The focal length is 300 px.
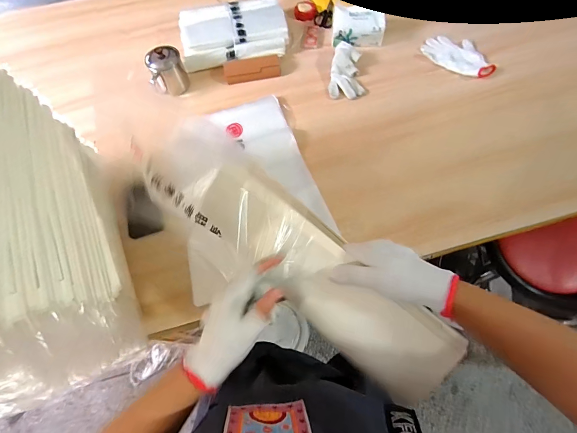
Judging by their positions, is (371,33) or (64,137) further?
(371,33)

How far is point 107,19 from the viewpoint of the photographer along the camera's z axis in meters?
0.976

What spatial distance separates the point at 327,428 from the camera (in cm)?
28.7

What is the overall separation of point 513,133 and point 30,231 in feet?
3.118

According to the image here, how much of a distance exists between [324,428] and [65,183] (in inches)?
19.64

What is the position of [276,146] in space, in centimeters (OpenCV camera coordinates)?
(-3.0, -16.6, 72.6)

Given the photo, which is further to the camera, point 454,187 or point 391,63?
point 391,63

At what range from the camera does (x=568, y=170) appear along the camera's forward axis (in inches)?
26.31

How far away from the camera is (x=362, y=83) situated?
81.5 centimetres

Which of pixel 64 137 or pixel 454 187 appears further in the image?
pixel 454 187

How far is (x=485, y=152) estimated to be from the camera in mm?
719

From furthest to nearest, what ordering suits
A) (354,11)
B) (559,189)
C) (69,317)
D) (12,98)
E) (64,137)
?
(354,11) → (559,189) → (64,137) → (12,98) → (69,317)

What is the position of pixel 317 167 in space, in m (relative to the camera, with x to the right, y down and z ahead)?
(0.070, -0.117, 0.728)

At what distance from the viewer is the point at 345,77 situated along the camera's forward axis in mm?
801

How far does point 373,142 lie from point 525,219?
356 millimetres

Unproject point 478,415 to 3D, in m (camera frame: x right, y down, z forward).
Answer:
(0.743, 0.780, 1.189)

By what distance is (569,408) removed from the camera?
0.293m

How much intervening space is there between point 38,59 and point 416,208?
112.4 cm

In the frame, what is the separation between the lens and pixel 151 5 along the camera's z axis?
3.325 ft

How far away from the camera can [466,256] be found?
152.0 centimetres

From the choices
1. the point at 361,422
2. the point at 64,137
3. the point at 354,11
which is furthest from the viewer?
the point at 354,11

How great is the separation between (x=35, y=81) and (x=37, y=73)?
1.54 inches

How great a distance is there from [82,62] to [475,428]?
6.149 feet
